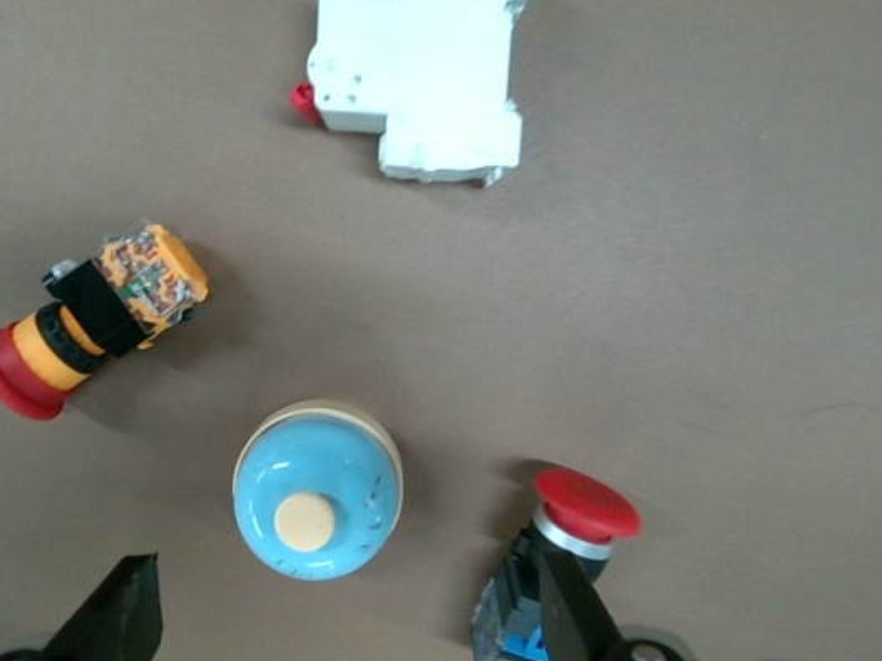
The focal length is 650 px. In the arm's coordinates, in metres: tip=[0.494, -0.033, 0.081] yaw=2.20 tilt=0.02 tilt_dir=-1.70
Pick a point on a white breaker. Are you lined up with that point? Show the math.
White breaker: at (422, 51)
Where the gripper would land: (360, 491)
Error right in the image ≈ 0.021 m
Error up in the image ≈ 0.142 m
Image right, in the arm's axes = (cos(yaw), sin(yaw)) = (cos(2.20), sin(2.20)) = (-0.589, 0.808)
Image up, in the arm's axes = (-sin(yaw), cos(yaw)) = (-0.808, -0.589)
Move = error right × image right + error up × image up = 0.021 × (-0.589, 0.808) + 0.142 × (-0.808, -0.589) = (-0.127, -0.067) m
New position = tip + move = (0.494, -0.033) + (-0.127, -0.067) = (0.367, -0.100) m
Length of the move = √((-0.127)² + (-0.067)²) = 0.144 m
Lined up (within 0.02 m)? 0.144 ≥ 0.02, so no
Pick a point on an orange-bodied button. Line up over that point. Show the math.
Orange-bodied button: at (97, 320)
Where the gripper would land: (360, 491)
Error right in the image ≈ -0.087 m
Error up in the image ≈ 0.059 m
Image right, in the arm's axes = (cos(yaw), sin(yaw)) = (cos(2.20), sin(2.20)) = (-0.589, 0.808)
Image up, in the arm's axes = (-sin(yaw), cos(yaw)) = (-0.808, -0.589)
Move = error right × image right + error up × image up = -0.087 × (-0.589, 0.808) + 0.059 × (-0.808, -0.589) = (0.004, -0.105) m
New position = tip + move = (0.494, -0.033) + (0.004, -0.105) = (0.498, -0.138) m
Length of the move = √(0.004² + (-0.105)²) = 0.105 m
Lined up before the move (within 0.02 m)? 0.105 ≥ 0.02, so no
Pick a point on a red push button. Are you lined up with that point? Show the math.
Red push button: at (586, 504)
Where the gripper would land: (360, 491)
Error right in the image ≈ 0.077 m
Error up in the image ≈ -0.007 m
Image right, in the arm's axes = (cos(yaw), sin(yaw)) = (cos(2.20), sin(2.20)) = (-0.589, 0.808)
Image up, in the arm's axes = (-sin(yaw), cos(yaw)) = (-0.808, -0.589)
Move = error right × image right + error up × image up = 0.077 × (-0.589, 0.808) + (-0.007) × (-0.808, -0.589) = (-0.040, 0.066) m
New position = tip + move = (0.494, -0.033) + (-0.040, 0.066) = (0.454, 0.033) m
Length of the move = √((-0.040)² + 0.066²) = 0.077 m
Lined up (within 0.02 m)? 0.077 ≥ 0.02, so no
